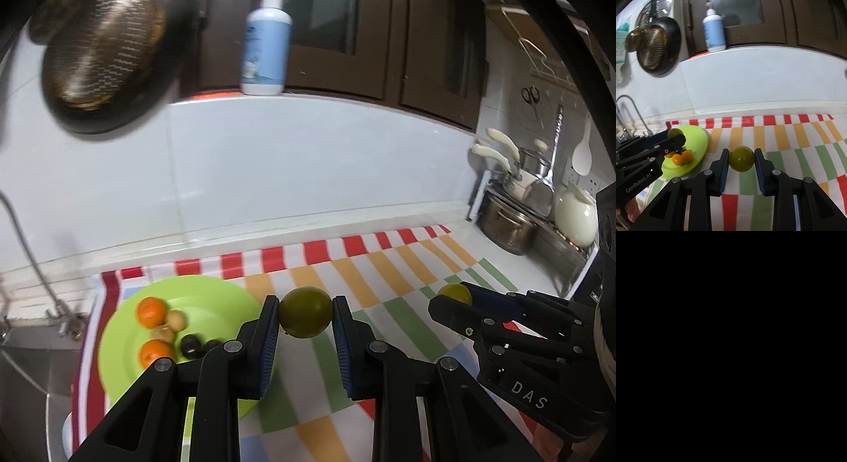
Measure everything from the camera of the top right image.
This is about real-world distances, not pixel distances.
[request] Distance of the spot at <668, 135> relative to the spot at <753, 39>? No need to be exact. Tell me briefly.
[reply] It's about 37 cm.
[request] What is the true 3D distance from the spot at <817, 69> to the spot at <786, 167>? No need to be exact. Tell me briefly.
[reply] I'd say 33 cm.
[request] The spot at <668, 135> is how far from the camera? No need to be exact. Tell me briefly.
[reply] It's roughly 15 cm from the lens.
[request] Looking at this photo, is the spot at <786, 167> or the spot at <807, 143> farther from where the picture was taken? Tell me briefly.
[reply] It would be the spot at <807, 143>.
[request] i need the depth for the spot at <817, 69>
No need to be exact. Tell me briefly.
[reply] Close to 26 cm.
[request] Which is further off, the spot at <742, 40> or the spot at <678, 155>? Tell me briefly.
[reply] I'd go with the spot at <742, 40>.
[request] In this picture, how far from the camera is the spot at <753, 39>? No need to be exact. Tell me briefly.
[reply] Roughly 31 cm from the viewpoint.
